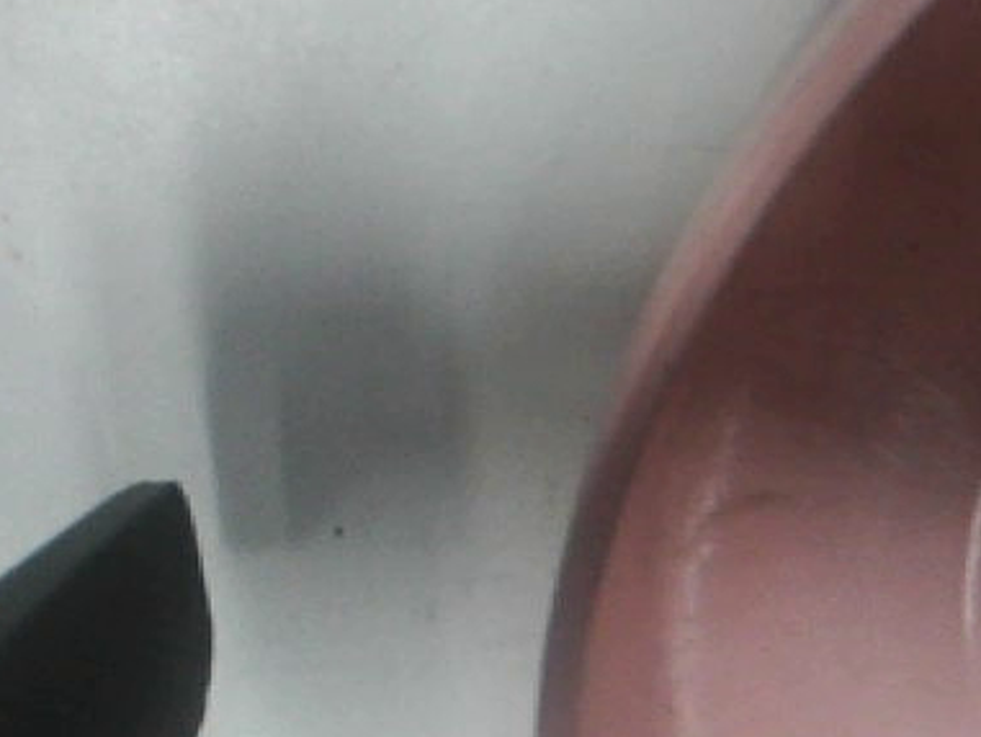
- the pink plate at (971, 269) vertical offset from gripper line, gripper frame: Up: 0.9 in
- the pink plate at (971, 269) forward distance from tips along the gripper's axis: 0.5 in
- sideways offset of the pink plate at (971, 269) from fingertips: Right: 1.3 in
